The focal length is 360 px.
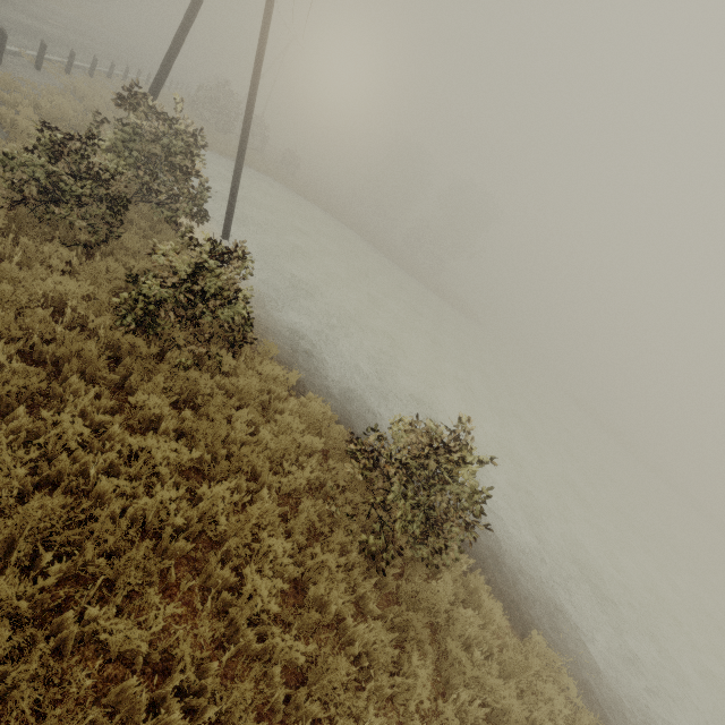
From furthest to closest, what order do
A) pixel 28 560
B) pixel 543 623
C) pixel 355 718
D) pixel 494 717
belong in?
pixel 543 623, pixel 494 717, pixel 355 718, pixel 28 560

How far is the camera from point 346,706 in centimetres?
404

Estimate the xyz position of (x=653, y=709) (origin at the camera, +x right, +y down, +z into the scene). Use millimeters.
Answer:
(6500, 7767, 8109)

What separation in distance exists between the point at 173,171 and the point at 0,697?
10872 mm

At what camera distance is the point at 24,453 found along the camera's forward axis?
13.5 feet

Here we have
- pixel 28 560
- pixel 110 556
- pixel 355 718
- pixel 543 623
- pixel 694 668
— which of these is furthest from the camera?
pixel 694 668

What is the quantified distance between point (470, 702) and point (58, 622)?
5168 millimetres

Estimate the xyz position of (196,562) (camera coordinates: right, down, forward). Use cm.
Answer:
(-200, 242, 438)

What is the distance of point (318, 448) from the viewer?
6.70m

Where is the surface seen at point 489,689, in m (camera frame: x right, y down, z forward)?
(1.82, 4.67, 5.18)

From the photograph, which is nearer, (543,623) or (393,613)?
(393,613)

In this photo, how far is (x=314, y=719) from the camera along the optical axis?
392 centimetres

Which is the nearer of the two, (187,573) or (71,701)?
(71,701)

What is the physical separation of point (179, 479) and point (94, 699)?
2190 mm

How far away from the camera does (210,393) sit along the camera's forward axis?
6.51 m

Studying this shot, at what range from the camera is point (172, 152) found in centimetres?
877

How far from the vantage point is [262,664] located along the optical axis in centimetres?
401

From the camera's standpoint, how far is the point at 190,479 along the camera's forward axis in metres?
5.14

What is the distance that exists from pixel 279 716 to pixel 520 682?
13.0 feet

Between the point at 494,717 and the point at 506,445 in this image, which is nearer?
the point at 494,717
